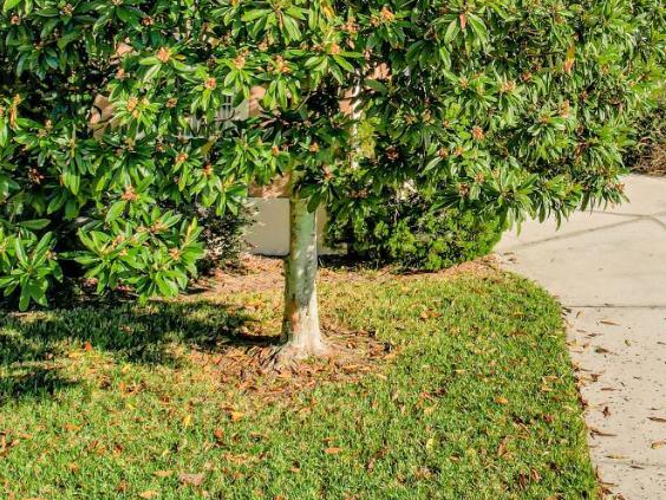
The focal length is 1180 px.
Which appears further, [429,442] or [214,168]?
[429,442]

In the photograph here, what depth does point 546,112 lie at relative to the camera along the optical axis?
21.8ft

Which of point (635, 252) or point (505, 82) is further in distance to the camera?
point (635, 252)

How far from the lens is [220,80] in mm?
5608

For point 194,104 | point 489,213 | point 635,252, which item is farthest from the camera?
point 635,252

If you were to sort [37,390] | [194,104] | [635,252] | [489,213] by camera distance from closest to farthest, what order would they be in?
[194,104] → [489,213] → [37,390] → [635,252]

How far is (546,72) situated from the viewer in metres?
6.65

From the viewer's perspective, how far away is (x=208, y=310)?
10.1 meters

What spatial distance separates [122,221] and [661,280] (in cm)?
638

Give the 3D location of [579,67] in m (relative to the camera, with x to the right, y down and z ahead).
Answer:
(1.44, -1.06, 6.77)

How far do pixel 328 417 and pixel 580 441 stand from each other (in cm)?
163

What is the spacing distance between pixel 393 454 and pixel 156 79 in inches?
109

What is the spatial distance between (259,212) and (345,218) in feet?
15.8

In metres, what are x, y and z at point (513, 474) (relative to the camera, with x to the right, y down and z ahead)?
(1.04, 1.30, 6.81)

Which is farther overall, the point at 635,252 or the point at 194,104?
the point at 635,252

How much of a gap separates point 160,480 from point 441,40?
2.99m

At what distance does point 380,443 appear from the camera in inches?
286

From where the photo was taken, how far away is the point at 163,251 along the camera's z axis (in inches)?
242

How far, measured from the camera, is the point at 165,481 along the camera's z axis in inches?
271

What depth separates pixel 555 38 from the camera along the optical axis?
6.50 metres

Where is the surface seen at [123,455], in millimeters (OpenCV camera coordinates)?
(-1243, 1228, 7280)

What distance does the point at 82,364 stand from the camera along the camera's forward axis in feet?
29.2

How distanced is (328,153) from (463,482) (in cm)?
202
